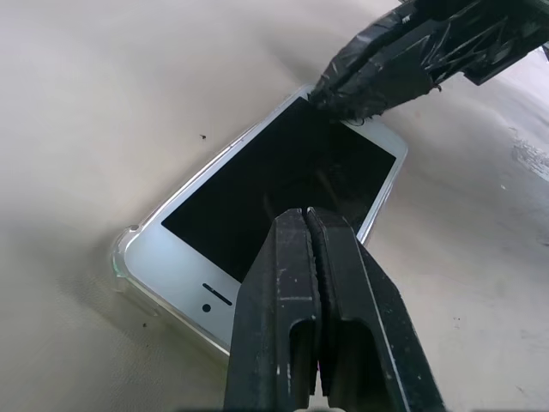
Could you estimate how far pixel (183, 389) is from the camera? 0.085 meters
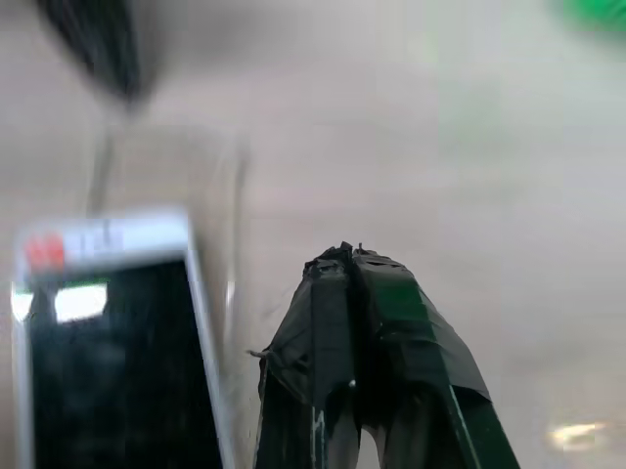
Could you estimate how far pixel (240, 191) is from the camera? 0.164 meters
